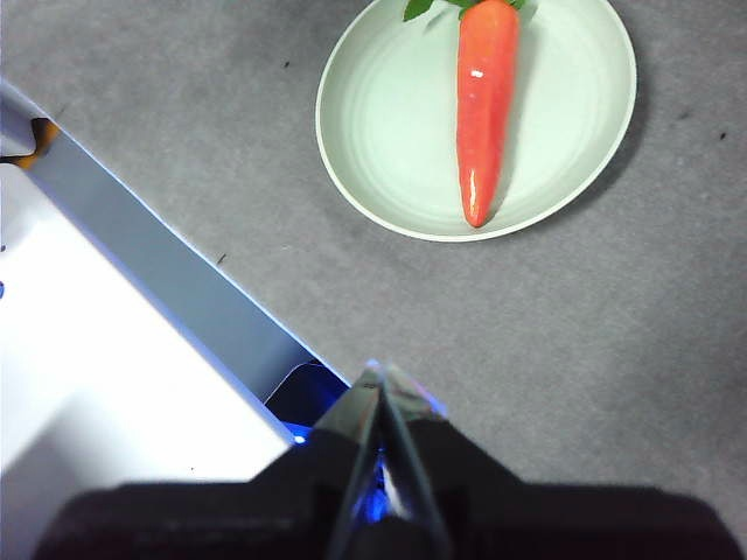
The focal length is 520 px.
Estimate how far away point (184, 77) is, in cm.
42.9
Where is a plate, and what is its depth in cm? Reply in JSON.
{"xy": [385, 117], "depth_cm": 37.1}
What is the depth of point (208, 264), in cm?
38.2
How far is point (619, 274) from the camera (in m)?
0.305
